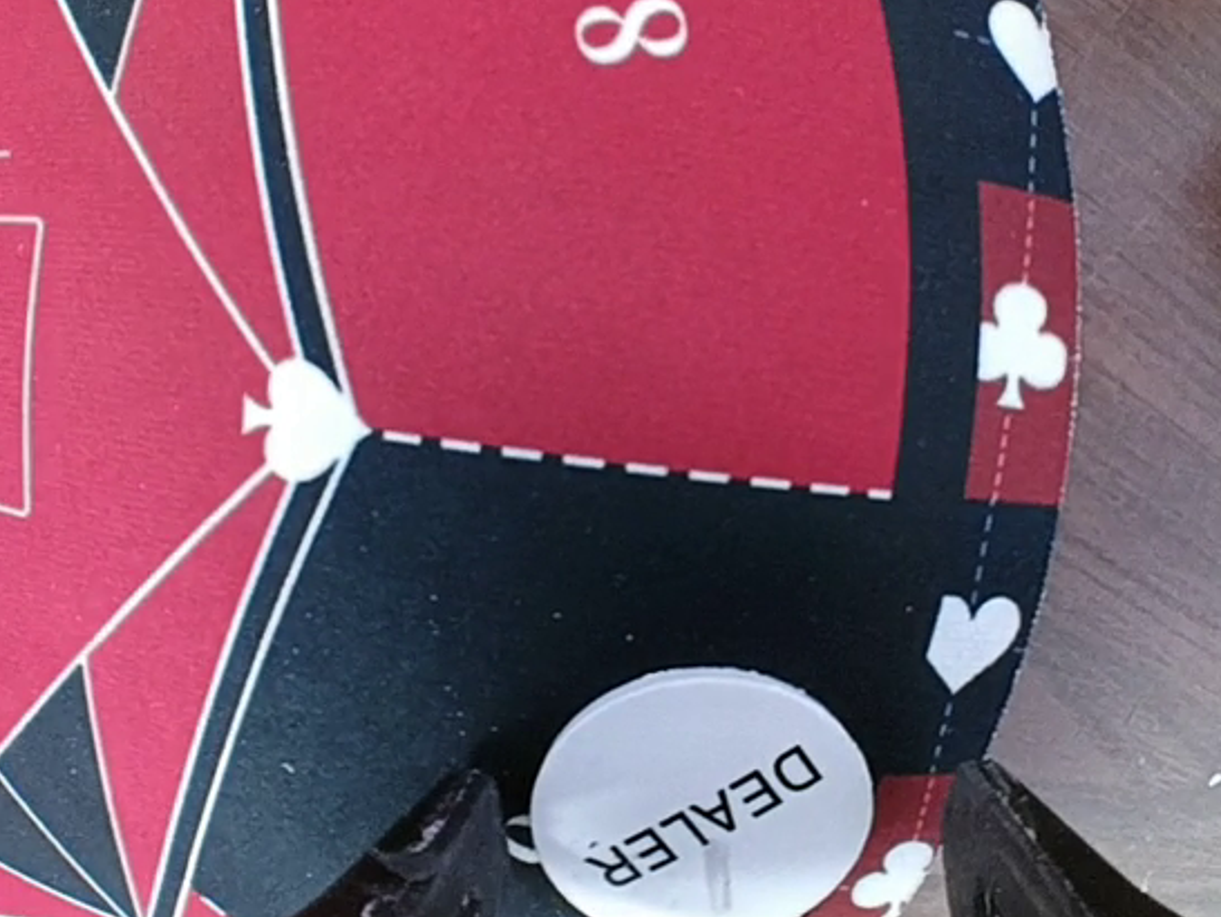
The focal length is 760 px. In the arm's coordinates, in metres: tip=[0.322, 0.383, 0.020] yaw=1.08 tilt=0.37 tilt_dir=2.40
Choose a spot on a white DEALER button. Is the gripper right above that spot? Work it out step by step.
White DEALER button: pixel (705, 810)
Spot straight below the gripper: (723, 805)
Gap right in the picture ≈ -0.002 m
Gap up in the picture ≈ 0.000 m
Picture right, in the arm's axes = (cos(yaw), sin(yaw)) = (cos(1.08), sin(1.08)) = (0.471, 0.882)
Picture up, in the arm's axes = (-sin(yaw), cos(yaw)) = (-0.882, 0.471)
Move = gap right × picture right + gap up × picture up = -0.002 × (0.471, 0.882) + 0.000 × (-0.882, 0.471) = (-0.001, -0.002) m
Target = tip + move = (0.322, 0.383) + (-0.001, -0.002) = (0.321, 0.381) m
Length of the move = √((-0.001)² + (-0.002)²) = 0.002 m
Lined up (within 0.02 m)? 0.002 < 0.02, so yes
